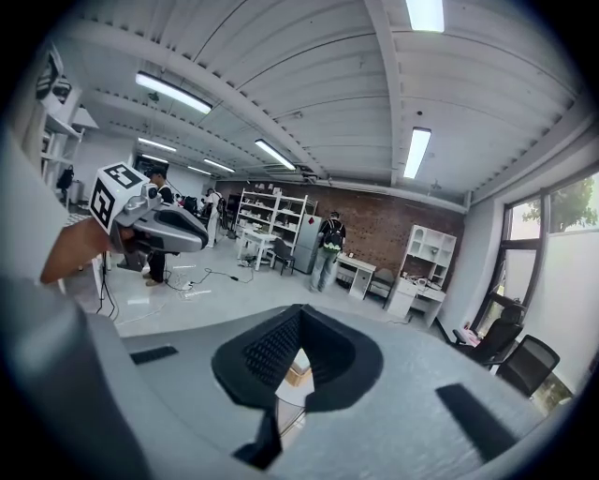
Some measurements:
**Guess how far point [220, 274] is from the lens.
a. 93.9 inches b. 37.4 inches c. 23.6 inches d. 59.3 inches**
a.

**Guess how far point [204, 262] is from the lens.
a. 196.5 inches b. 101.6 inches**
b.

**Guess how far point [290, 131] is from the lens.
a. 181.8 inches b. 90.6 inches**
b.

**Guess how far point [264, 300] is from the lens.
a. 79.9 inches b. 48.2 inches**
a.

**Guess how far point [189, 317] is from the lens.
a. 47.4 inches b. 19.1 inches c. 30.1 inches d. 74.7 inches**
a.

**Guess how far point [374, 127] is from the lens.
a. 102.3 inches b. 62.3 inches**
b.

